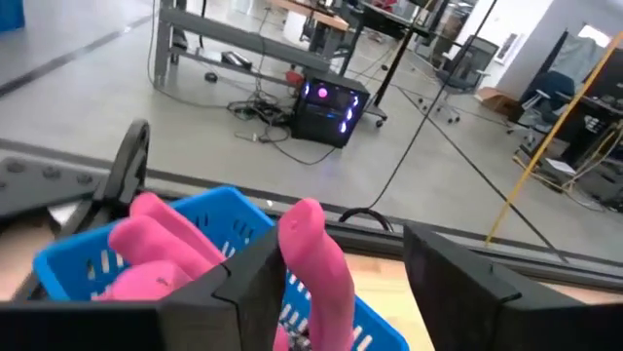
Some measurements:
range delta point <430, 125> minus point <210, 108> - 1.64 m
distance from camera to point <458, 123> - 4.45 m
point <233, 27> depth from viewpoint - 2.21 m
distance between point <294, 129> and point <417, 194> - 1.03 m
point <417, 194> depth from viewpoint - 2.32 m
